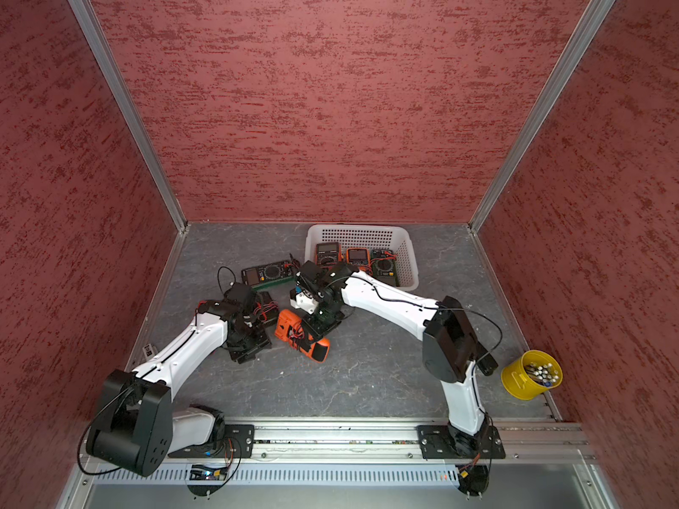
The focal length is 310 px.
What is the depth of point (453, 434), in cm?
68.0
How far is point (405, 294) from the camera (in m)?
0.564
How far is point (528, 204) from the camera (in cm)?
97.8
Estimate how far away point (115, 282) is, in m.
0.858
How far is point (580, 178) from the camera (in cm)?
78.3
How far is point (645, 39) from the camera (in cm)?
63.1
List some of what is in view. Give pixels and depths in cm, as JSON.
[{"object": "yellow cup with batteries", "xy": [529, 376], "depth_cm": 74.9}]
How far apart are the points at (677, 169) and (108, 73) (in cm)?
128.7
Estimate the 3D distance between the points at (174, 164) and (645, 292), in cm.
129.6
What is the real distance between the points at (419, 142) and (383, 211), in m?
0.309
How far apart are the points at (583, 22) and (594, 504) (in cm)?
112.2
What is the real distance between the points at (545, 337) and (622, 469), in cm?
32.0
